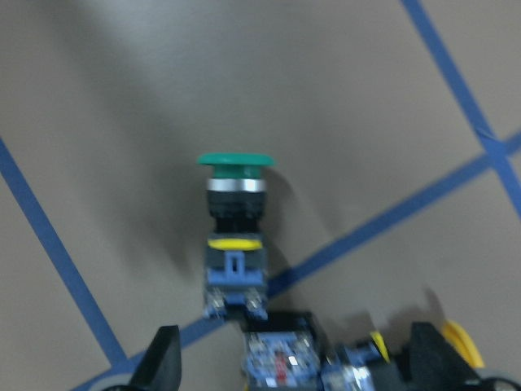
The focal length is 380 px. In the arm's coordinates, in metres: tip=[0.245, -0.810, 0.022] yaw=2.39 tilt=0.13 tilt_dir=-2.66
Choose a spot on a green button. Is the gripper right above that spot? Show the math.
Green button: pixel (236, 207)
Where the gripper would land: (281, 301)
Error right in the picture ~ -0.024 m
Error up in the picture ~ 0.053 m
Picture right, in the arm's axes = (cos(yaw), sin(yaw)) = (cos(2.39), sin(2.39)) = (-0.731, 0.683)
Picture up, in the arm's axes = (-sin(yaw), cos(yaw)) = (-0.683, -0.731)
Move = error right * picture right + error up * picture up = -0.024 * (-0.731, 0.683) + 0.053 * (-0.683, -0.731) = (-0.019, -0.055) m
Target = tip + move = (0.245, -0.810) + (-0.019, -0.055) = (0.226, -0.865) m
Distance to move = sqrt((-0.019)**2 + (-0.055)**2) = 0.058 m
Lined up (within 0.02 m)? 0.058 >= 0.02, so no
